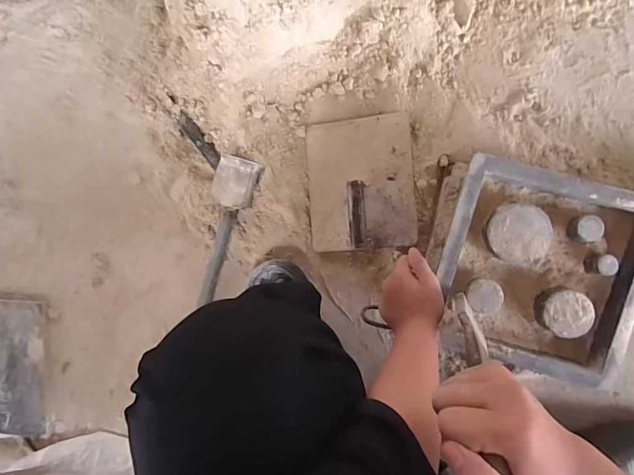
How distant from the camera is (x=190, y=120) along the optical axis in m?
0.624

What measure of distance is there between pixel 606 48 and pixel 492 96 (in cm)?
17.2

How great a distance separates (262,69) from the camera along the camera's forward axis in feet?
1.924

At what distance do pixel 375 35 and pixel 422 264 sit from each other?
1.138 feet

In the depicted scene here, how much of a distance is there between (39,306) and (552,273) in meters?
0.829

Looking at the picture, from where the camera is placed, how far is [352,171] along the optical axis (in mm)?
603

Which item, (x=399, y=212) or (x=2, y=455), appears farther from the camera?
(x=2, y=455)

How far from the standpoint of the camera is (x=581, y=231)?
0.447m

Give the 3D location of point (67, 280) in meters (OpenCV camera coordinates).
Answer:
(-0.447, 0.077, 0.701)

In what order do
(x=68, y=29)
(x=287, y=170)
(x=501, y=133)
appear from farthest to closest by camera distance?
(x=68, y=29)
(x=287, y=170)
(x=501, y=133)

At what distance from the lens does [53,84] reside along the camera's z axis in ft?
2.311

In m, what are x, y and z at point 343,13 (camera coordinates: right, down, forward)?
(0.040, -0.329, 0.556)

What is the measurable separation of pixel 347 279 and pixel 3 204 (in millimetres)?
657

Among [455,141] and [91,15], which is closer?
[455,141]

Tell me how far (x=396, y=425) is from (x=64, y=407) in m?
0.691

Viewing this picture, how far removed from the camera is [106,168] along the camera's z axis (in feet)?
2.278

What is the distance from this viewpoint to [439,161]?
56.7 cm

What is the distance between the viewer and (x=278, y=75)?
1.964ft

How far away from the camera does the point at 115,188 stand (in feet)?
2.275

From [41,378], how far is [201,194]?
1.440 feet

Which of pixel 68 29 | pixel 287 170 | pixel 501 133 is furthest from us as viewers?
pixel 68 29

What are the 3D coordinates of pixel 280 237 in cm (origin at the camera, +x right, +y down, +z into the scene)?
(-5.9, 0.0, 62.1)

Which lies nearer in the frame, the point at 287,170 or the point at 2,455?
the point at 287,170
